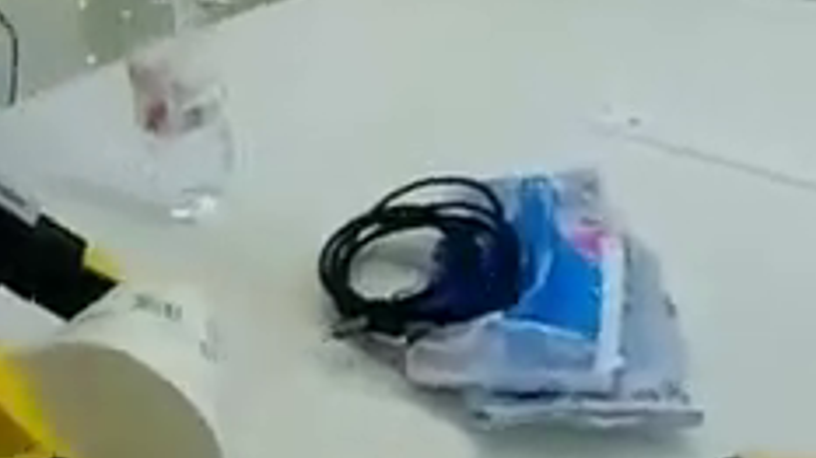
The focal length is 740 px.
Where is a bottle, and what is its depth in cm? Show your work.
Location: (173, 78)
Edges: (129, 90), (216, 75)
Size in pixels = sqrt((216 - 129)^2 + (90 - 75)^2) = 88 px
Actual size: about 5.6 cm
Distance from the camera = focal length * actual size / size in pixels = 740 * 5.6 / 88 = 47.1 cm
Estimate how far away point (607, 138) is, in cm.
58.3
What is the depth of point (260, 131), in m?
0.603
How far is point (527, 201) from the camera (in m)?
0.396
